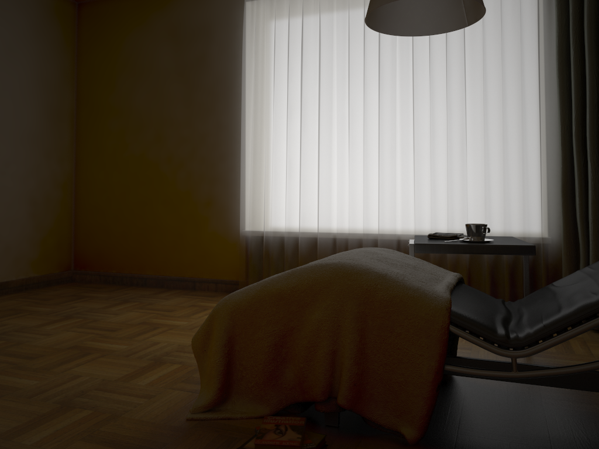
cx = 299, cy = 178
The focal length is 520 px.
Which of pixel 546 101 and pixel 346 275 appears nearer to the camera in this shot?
pixel 346 275

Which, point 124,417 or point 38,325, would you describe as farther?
point 38,325

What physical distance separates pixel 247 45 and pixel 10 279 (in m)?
2.54

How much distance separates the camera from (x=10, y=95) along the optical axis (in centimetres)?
397

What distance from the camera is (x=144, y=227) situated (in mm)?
4258

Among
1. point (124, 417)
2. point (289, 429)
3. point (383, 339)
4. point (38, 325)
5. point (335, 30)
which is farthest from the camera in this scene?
point (335, 30)

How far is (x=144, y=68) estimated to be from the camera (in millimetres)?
4317

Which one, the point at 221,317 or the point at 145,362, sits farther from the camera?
the point at 145,362

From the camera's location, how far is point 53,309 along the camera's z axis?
3.36 meters

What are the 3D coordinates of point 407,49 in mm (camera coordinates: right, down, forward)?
(718, -856, 3436)

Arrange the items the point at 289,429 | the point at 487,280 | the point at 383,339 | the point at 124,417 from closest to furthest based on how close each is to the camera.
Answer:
the point at 289,429 → the point at 383,339 → the point at 124,417 → the point at 487,280

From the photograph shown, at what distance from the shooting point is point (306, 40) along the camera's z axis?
12.2 feet

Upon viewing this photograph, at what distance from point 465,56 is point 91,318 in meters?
2.83

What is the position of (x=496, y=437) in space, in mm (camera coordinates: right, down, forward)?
(589, 777, 1546)

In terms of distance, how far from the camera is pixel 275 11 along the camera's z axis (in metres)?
3.79

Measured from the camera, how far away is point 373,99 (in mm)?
3526

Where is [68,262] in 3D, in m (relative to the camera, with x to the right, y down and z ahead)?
(-2.00, 0.73, 4.47)

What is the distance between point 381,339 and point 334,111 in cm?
228

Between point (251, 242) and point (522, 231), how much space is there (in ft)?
5.99

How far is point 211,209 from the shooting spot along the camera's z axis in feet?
13.2

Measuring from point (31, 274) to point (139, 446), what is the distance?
311 cm

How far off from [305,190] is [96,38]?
2.39 metres

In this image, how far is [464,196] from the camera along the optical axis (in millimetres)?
3252
